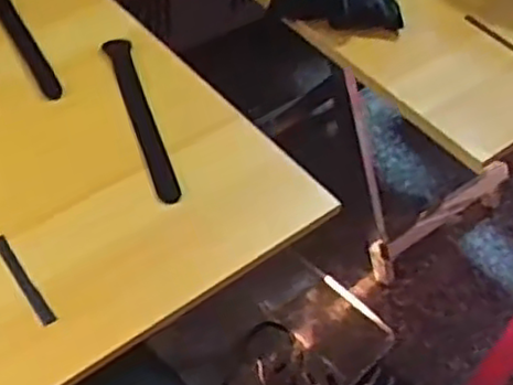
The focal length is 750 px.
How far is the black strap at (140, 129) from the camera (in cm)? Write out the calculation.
Edges: (113, 39), (175, 203)
True span ≈ 14.6 cm
Apparent span = √((175 - 113)² + (203 - 39)²) = 175 px
Depth = focal length · true span / apparent span = 750 · 14.6 / 175 = 62.6 cm
